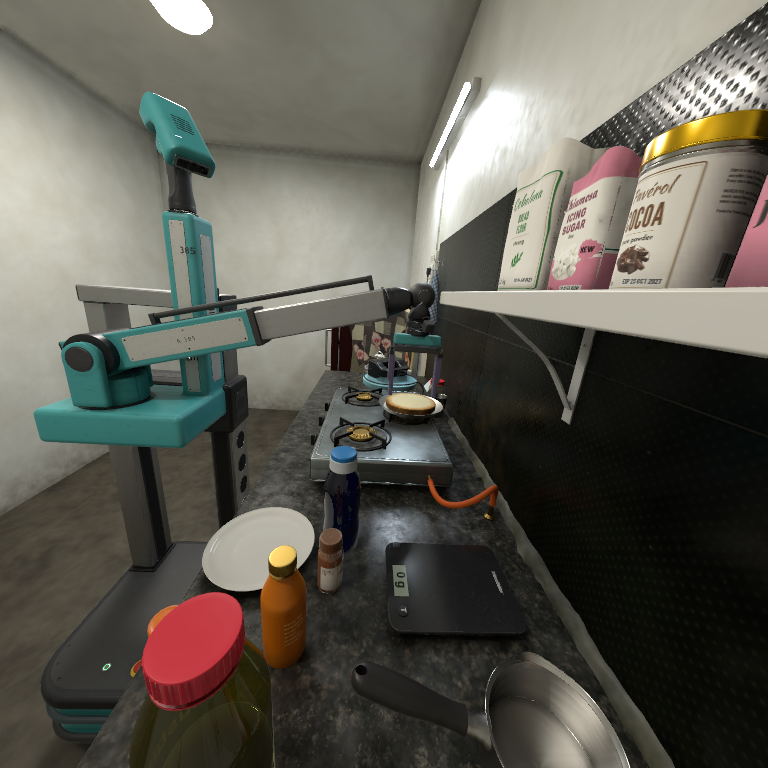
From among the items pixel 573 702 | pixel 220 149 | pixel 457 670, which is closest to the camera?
pixel 573 702

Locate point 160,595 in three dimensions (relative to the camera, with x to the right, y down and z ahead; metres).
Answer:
(-0.826, 0.782, 1.114)

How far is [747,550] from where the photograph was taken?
0.284 metres

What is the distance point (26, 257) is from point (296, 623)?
2.677 m

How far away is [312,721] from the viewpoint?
363mm

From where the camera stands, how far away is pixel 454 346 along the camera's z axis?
1.316 metres

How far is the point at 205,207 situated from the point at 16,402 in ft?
7.191

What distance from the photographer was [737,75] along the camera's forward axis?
31.6 cm

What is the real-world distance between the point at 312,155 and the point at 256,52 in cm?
123.6

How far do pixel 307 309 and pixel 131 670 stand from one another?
1.187 metres

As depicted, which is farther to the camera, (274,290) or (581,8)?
(274,290)

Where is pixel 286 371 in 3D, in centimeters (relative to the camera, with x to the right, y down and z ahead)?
(-110.6, -14.2, 341.9)

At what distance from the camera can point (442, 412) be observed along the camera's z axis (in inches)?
51.29

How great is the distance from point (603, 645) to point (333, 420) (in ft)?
2.558

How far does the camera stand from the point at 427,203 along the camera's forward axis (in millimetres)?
2346

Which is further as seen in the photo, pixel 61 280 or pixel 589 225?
pixel 61 280

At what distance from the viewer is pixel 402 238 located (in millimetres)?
3059

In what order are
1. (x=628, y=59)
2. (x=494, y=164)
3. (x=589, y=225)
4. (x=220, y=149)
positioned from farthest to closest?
1. (x=220, y=149)
2. (x=494, y=164)
3. (x=628, y=59)
4. (x=589, y=225)

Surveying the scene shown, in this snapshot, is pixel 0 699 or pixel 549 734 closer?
pixel 549 734

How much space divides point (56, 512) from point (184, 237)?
6.956 feet

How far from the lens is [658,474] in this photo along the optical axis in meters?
0.374

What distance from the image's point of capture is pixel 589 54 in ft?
1.848

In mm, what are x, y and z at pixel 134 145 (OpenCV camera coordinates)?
(-2092, -2000, 2526)
